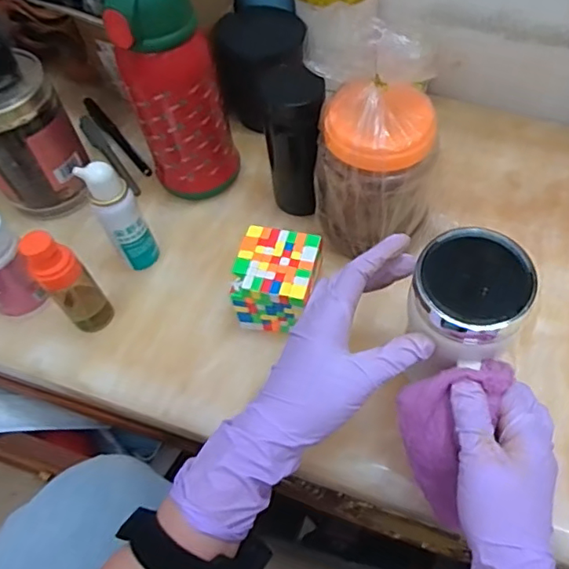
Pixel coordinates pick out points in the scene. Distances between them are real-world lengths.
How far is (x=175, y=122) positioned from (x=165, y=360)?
20.7cm

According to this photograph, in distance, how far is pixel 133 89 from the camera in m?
0.497

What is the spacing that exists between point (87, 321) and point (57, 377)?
2.03 inches

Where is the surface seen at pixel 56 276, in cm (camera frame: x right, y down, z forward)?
(-16.8, -0.5, 45.3)

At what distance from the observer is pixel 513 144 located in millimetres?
592

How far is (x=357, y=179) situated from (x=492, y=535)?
267 mm

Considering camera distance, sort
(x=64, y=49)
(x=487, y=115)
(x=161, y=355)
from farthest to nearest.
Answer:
(x=64, y=49) > (x=487, y=115) > (x=161, y=355)

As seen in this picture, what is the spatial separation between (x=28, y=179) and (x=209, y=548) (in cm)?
39.3

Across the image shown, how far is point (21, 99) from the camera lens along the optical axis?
505 millimetres

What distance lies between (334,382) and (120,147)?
0.413 meters

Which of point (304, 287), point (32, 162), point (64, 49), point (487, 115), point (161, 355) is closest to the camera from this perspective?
point (304, 287)

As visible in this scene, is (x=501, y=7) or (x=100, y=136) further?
(x=100, y=136)

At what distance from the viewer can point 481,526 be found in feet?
0.967

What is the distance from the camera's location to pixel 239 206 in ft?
1.912

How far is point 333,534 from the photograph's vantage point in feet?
2.187

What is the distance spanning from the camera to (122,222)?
0.496 metres

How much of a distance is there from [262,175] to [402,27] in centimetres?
22.6

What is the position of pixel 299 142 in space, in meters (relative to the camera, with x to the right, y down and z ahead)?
(0.017, -0.125, 0.501)

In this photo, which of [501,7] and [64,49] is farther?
[64,49]

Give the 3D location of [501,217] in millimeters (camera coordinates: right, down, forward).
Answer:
(217, -66, 534)

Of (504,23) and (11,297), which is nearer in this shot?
(11,297)

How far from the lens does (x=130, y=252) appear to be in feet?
1.718

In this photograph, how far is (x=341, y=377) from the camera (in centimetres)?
34.6
